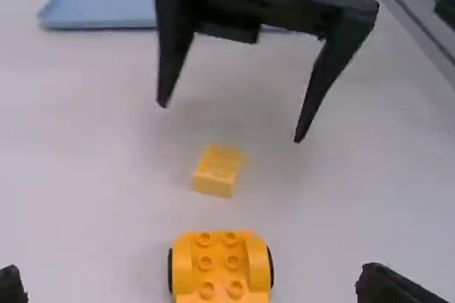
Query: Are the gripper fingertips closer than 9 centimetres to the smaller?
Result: No
